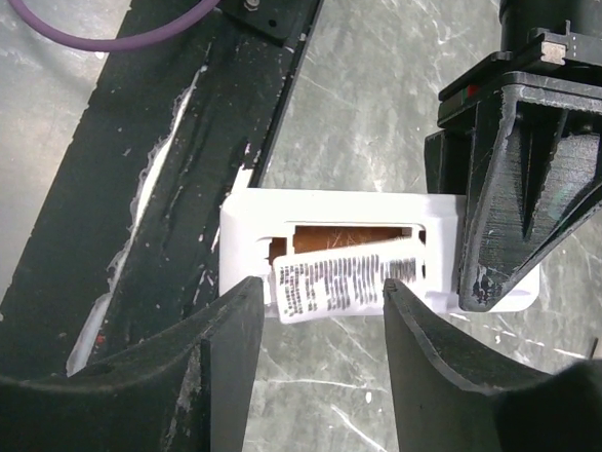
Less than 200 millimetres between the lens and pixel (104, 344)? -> Nope
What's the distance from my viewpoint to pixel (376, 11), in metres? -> 0.394
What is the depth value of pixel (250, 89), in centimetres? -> 34.4
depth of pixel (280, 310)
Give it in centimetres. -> 16.4
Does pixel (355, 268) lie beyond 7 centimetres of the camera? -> Yep
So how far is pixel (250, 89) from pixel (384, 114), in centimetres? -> 11.8
